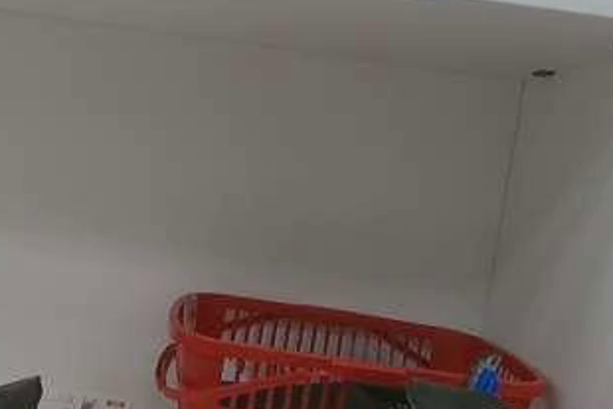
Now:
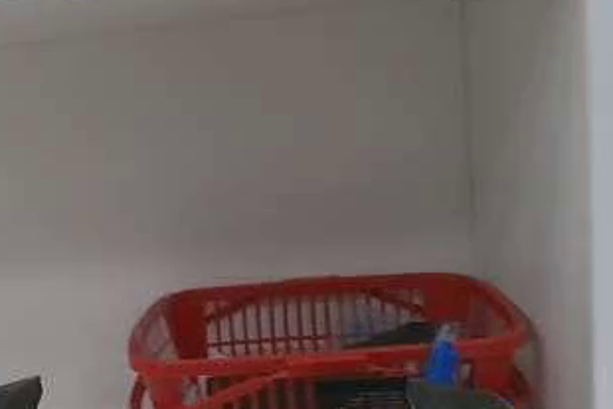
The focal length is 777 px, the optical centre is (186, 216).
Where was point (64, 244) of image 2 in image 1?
[103, 223]
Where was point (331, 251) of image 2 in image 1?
[354, 289]
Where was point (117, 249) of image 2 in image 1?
[153, 241]
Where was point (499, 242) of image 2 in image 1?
[521, 307]
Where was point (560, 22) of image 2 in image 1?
out of view
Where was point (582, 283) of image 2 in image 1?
out of view
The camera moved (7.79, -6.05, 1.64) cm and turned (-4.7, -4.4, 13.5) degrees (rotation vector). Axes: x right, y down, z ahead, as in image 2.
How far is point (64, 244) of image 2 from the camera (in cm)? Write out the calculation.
Match in image 1: (103, 223)
Lens distortion: small
Without the rotation = (103, 223) rotated by (4.7, 4.4, -13.5) degrees = (159, 172)
Shift in x = 159 - 64 = 95 px
Pixels from centre = 159 - 186 = -27 px
Depth = (focal length * move right - pixels from centre * move ahead) / shift = (777 * 7.79 - (-27) * 1.64) / 95 = (6052.83 - (-44.28)) / 95 = 6097.11 / 95 = 64.2 cm
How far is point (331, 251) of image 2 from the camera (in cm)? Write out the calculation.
Match in image 1: (354, 289)
Lens distortion: small
Without the rotation = (354, 289) rotated by (4.7, 4.4, -13.5) degrees = (422, 177)
Shift in x = 422 - 331 = 91 px
Pixels from centre = 422 - 186 = 236 px
Depth = (focal length * move right - pixels from centre * move ahead) / shift = (777 * 7.79 - 236 * 1.64) / 91 = (6052.83 - 387.04) / 91 = 5665.79 / 91 = 62.3 cm
